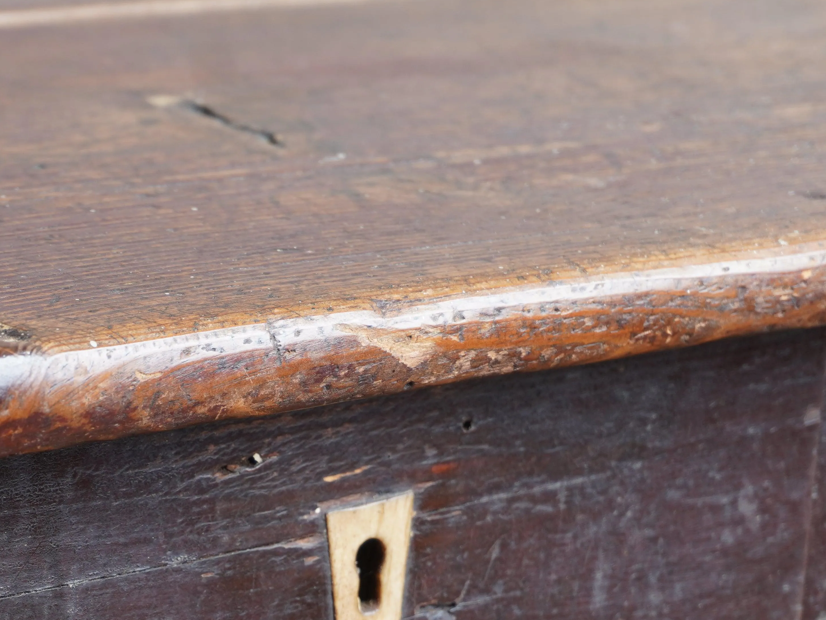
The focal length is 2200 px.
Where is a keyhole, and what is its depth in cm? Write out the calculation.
Location: (370, 573)
Edges: (368, 612), (372, 538)
Apparent span = √((372 - 368)² + (612 - 538)²) = 74 px
Actual span ≈ 2.1 cm
Depth = focal length · actual span / apparent span = 2200 · 2.1 / 74 = 62.4 cm
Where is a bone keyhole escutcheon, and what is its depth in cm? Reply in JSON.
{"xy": [369, 568], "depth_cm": 62.7}
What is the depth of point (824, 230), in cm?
63.3
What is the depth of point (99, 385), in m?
0.54
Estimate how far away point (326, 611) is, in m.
0.62
